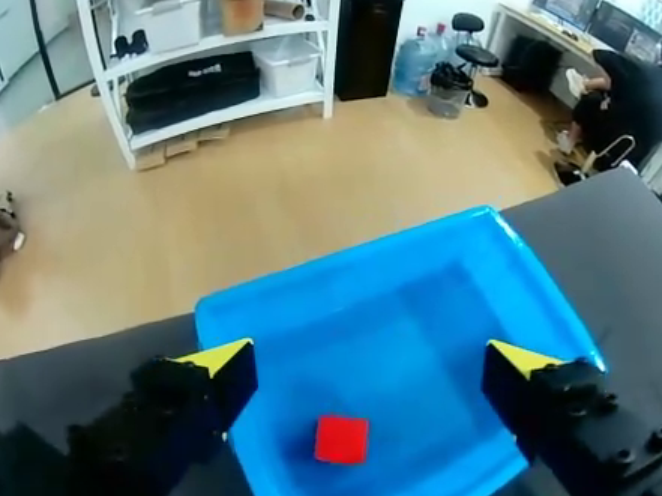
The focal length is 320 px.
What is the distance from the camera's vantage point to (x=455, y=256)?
0.840 ft

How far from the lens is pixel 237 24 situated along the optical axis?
3.312ft

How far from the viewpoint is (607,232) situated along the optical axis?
306 millimetres

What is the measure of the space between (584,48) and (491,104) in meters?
0.88

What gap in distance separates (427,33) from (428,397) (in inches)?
80.59

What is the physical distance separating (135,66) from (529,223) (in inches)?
56.37

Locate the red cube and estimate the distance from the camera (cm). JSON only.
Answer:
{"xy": [341, 438], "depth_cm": 16.5}

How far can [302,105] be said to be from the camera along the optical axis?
1695 mm

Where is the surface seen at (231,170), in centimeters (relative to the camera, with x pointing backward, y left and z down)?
(-137.8, 46.2, -34.7)

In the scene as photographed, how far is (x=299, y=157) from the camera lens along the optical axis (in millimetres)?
1440

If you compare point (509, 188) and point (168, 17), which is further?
point (509, 188)

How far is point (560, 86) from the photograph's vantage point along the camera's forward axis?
195.3cm

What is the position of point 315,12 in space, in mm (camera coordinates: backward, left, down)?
(-1263, 112, -1165)

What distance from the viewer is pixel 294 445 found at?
187 millimetres

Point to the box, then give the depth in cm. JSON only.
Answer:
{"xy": [323, 280], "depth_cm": 19.7}

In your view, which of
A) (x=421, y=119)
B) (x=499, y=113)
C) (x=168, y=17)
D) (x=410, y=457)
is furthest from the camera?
(x=499, y=113)

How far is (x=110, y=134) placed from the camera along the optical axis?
1.57 m

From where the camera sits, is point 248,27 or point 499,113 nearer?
point 248,27

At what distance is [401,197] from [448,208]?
0.697ft
